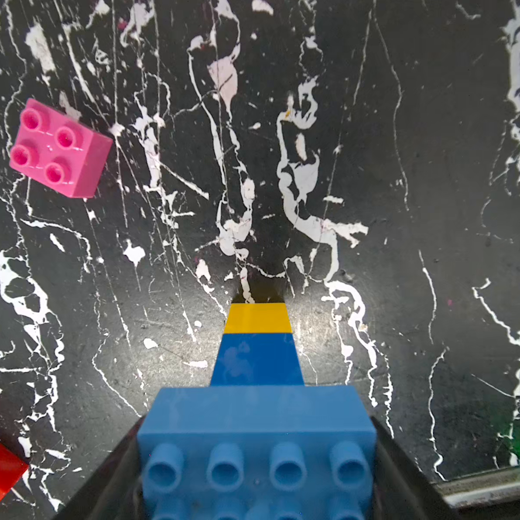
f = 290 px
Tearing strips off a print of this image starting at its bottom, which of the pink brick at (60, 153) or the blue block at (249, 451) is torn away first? the blue block
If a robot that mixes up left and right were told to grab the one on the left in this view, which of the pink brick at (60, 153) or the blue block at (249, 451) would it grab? the blue block
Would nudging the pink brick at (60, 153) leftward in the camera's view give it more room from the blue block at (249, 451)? yes
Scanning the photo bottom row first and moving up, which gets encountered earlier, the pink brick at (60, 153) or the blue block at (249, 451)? the blue block
